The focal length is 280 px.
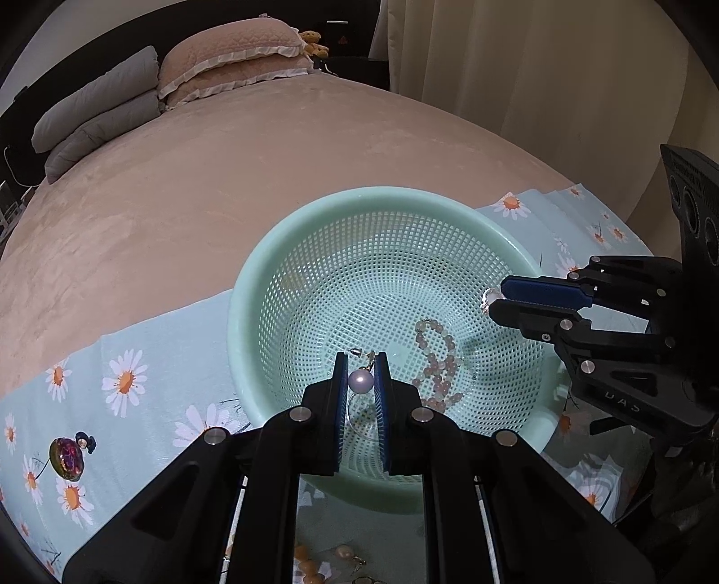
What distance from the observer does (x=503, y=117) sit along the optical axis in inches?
34.91

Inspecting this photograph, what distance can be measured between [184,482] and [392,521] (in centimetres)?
15.1

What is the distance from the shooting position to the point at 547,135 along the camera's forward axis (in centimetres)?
75.9

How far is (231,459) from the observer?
6.2 centimetres

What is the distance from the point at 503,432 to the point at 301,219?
162 mm

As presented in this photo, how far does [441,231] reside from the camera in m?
0.215

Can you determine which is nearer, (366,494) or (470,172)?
(366,494)

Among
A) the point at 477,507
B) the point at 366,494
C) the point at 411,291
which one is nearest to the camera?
the point at 477,507

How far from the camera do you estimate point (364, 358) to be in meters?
0.206

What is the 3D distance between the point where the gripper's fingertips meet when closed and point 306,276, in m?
0.096

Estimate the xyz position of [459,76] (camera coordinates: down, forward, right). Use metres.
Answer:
(-1.035, 0.959, 0.483)

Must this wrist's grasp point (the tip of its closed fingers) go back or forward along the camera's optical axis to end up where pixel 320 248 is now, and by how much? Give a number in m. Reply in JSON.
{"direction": "forward", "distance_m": 0.071}

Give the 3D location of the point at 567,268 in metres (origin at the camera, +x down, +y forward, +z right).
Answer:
(-0.030, 0.270, 0.259)

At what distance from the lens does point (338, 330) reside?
21.7cm

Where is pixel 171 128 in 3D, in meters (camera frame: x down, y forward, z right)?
(-0.473, 0.557, -0.537)

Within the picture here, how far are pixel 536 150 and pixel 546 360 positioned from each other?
1.098 meters

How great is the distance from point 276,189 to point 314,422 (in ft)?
1.054

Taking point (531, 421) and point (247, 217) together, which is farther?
point (247, 217)

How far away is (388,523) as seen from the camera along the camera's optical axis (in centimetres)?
13.5

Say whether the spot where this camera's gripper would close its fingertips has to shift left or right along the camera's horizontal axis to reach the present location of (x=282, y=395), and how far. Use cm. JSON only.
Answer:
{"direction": "left", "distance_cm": 4.2}

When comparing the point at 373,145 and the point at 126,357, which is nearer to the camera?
the point at 126,357

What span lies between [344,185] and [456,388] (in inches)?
10.76

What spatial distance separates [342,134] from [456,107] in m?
1.036

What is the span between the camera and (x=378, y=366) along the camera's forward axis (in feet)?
0.372

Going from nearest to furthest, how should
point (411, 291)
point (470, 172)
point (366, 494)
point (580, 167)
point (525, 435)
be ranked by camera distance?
point (366, 494), point (525, 435), point (411, 291), point (470, 172), point (580, 167)

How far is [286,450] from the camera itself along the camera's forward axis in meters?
0.062

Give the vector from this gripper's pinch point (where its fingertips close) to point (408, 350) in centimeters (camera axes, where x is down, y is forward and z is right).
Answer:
(1.1, 8.1, 4.0)
